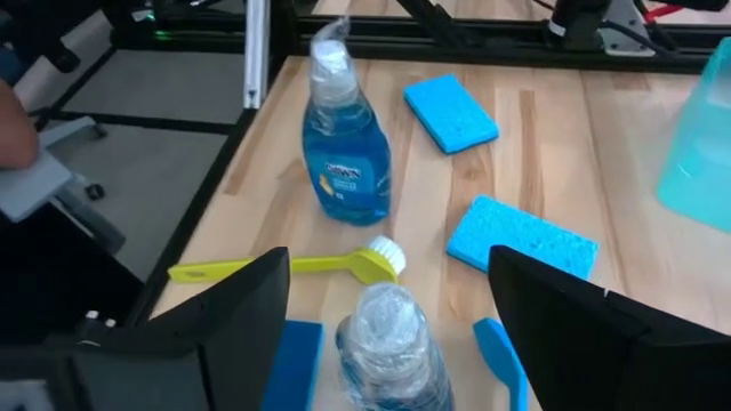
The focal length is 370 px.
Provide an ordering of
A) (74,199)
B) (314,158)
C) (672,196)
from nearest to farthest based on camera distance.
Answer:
(314,158)
(672,196)
(74,199)

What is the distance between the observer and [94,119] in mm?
1874

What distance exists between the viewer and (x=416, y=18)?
445mm

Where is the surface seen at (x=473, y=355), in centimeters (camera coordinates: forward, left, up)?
(27.0, -8.0, -10.9)

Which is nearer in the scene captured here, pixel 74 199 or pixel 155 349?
pixel 155 349

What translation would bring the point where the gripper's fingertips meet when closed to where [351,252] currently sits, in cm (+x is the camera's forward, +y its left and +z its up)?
(18.9, 2.0, -1.9)

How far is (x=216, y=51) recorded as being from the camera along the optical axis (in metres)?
0.536

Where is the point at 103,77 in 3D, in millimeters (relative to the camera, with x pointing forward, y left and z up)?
(2103, 1484, 733)

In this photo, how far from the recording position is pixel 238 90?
1905 mm

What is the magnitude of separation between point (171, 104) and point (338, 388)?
2.002m

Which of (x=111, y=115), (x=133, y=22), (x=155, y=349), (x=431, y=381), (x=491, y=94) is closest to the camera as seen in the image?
(x=155, y=349)

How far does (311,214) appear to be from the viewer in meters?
0.355

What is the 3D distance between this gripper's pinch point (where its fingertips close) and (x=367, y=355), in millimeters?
40

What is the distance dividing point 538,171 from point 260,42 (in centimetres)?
34.9

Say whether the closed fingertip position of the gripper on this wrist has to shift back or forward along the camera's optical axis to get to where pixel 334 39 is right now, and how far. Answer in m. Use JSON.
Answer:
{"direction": "forward", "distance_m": 0.117}

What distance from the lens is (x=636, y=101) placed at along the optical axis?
0.409m

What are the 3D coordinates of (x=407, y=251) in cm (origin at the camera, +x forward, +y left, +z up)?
(32.4, -3.8, -4.0)

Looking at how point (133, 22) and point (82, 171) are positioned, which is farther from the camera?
point (82, 171)

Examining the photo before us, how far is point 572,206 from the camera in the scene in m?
0.337

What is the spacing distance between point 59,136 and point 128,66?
649mm

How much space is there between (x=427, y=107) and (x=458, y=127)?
0.143 feet

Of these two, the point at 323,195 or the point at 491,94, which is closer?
the point at 323,195

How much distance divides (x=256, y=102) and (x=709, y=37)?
1.781 ft

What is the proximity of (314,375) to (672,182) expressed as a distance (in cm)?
33.3

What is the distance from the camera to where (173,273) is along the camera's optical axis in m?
0.313

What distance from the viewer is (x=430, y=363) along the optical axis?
0.458ft

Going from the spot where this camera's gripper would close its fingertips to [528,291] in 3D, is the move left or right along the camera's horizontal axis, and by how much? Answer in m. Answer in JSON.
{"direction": "right", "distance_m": 0.028}
